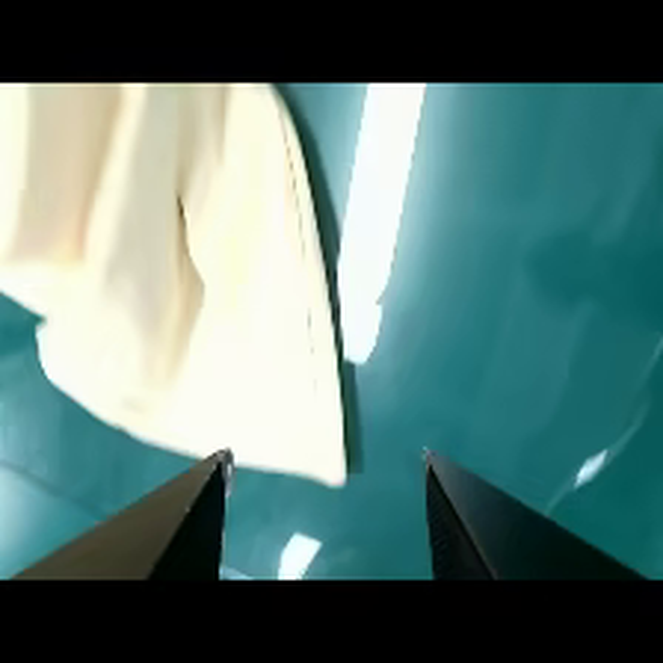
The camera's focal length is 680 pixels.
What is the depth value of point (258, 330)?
341 mm
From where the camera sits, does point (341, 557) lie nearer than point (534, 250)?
No
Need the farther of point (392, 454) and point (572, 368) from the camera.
Point (392, 454)
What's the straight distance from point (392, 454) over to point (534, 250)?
119 mm
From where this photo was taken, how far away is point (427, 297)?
305 mm
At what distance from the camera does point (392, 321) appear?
316 mm
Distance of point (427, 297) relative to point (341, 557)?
157 mm
